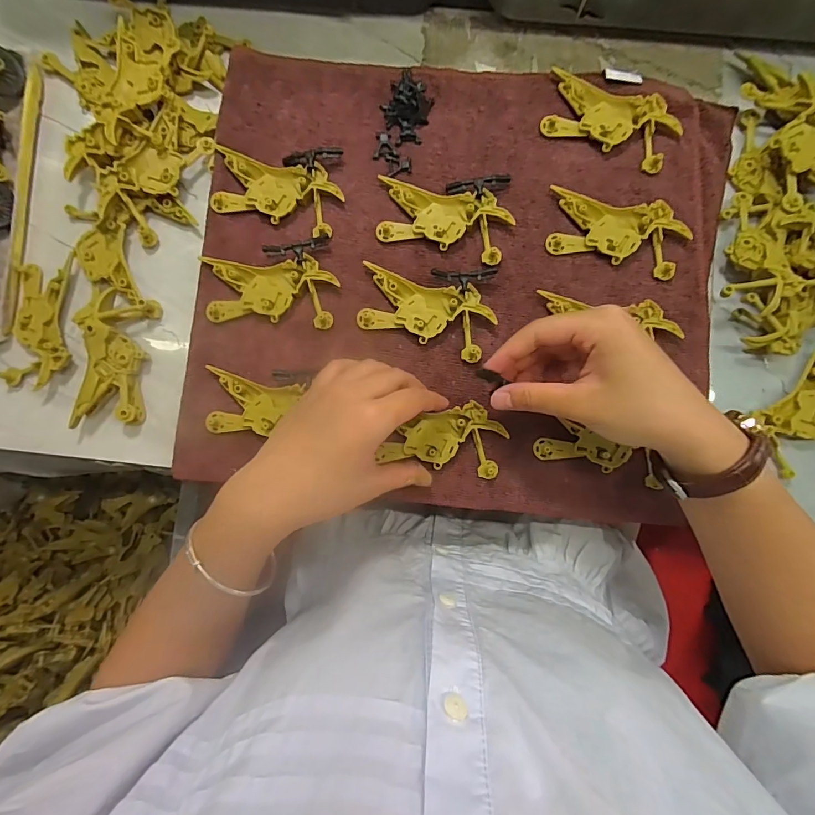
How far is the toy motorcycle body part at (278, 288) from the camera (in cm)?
33.1
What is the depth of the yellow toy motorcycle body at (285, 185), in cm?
33.4
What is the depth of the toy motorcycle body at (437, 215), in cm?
33.1
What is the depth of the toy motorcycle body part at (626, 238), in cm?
32.7
